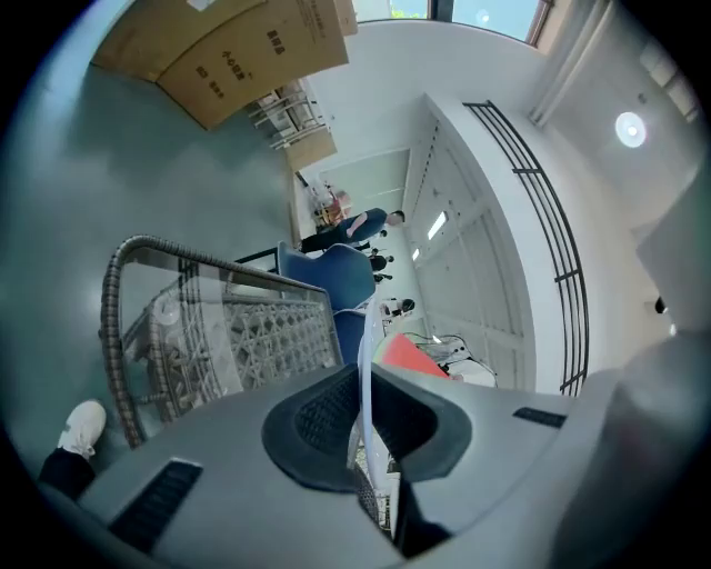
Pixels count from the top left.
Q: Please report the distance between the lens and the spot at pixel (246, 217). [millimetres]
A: About 1193 millimetres
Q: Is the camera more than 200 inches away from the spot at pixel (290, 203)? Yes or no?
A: No
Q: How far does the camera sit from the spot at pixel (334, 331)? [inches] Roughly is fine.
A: About 25 inches
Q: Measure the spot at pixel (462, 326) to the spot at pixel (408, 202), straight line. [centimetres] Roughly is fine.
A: About 406 centimetres
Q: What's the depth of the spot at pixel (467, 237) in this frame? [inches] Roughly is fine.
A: About 108 inches
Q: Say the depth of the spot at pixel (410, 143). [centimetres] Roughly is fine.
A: About 282 centimetres
